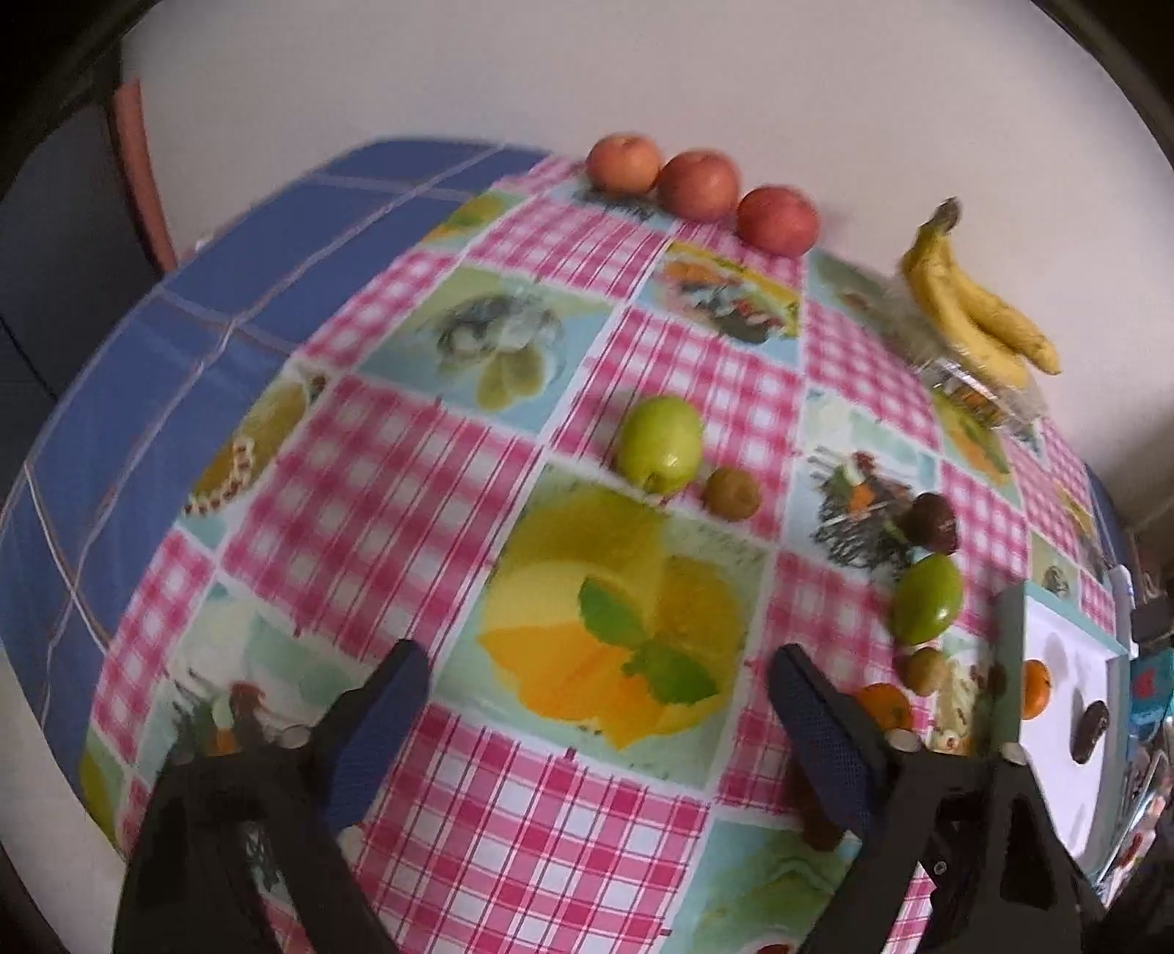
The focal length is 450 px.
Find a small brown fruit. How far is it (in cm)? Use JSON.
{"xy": [731, 494], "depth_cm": 19.1}
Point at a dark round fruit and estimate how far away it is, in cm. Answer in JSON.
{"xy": [927, 525], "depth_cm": 20.3}
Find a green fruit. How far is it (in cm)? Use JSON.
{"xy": [927, 597], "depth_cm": 17.4}
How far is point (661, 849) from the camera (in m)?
0.14
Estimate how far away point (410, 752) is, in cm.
14.2
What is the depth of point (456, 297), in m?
0.25
